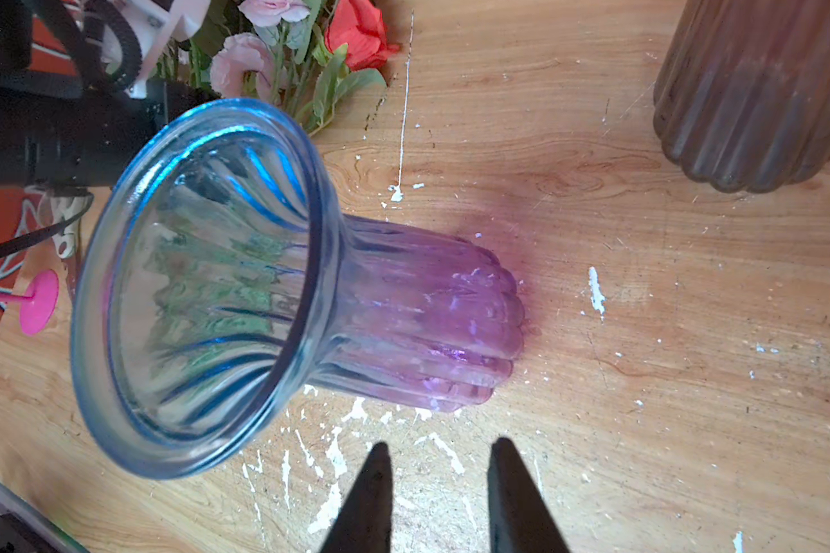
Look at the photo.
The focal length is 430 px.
[request] How big is the sideways gap from the hand to the brown vase seen at (809, 9), and which way (cm)?
[reply] right: 12.8
[request] What forward distance along the tool axis separates the fingertips from the brown vase seen at (809, 9) (cm)? Leave out the unit.
[reply] 10.5
[request] In the eye-in-hand camera, how far vertically is the brown vase seen at (809, 9) from the gripper's approach line (cm)?
[reply] up: 8.1
